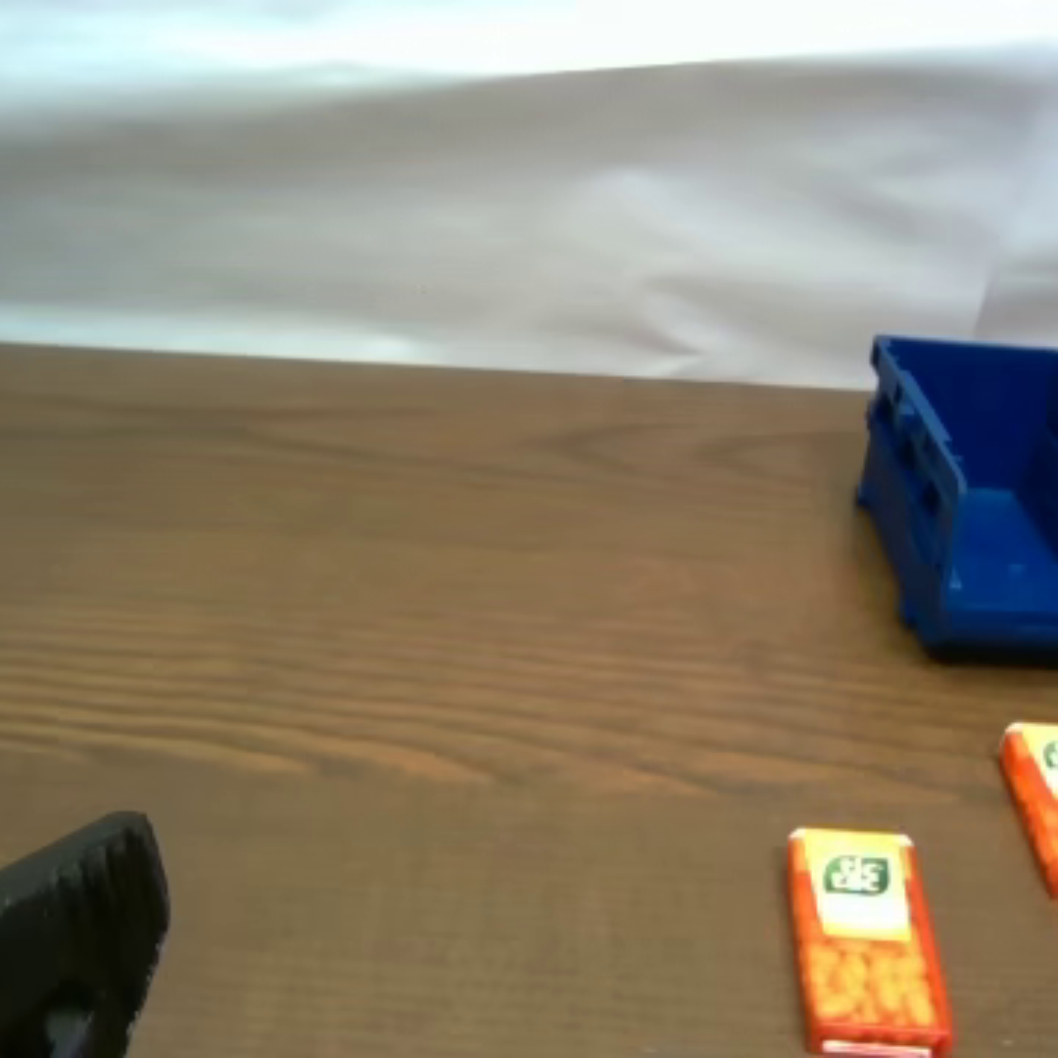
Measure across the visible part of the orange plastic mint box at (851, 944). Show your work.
True span ~ 3.9 cm
Edges: (797, 951), (931, 935)
Span in pixels = sqrt((931 - 797)**2 + (951 - 935)**2) = 135 px
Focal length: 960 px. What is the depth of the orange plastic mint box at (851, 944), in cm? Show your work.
Distance from the camera = focal length * true span / span in pixels = 960 * 3.9 / 135 = 27.7 cm
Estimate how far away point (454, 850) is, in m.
0.30
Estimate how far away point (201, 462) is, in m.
0.50
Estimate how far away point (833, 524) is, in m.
0.48
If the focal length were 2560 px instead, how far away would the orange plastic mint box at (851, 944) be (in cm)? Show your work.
Distance from the camera = focal length * true span / span in pixels = 2560 * 3.9 / 135 = 74.0 cm
